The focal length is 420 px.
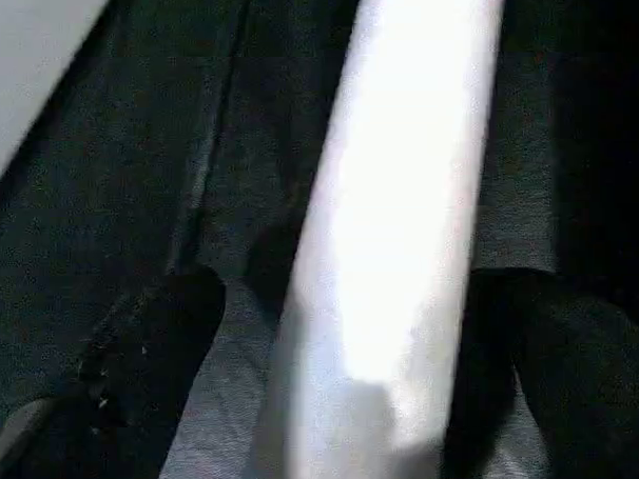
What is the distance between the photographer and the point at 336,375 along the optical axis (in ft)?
0.24

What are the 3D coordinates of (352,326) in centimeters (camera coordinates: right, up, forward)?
(0.6, -1.5, 7.3)

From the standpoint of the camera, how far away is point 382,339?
72mm

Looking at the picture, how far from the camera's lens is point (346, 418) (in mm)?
71

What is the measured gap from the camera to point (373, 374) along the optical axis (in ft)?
0.23

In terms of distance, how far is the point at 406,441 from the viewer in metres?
0.07

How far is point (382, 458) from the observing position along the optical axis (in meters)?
0.07

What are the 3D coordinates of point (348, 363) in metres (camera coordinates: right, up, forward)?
(0.005, -0.022, 0.072)

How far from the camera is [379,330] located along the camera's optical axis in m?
0.07

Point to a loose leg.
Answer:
(399, 231)

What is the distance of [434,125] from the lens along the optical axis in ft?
0.26
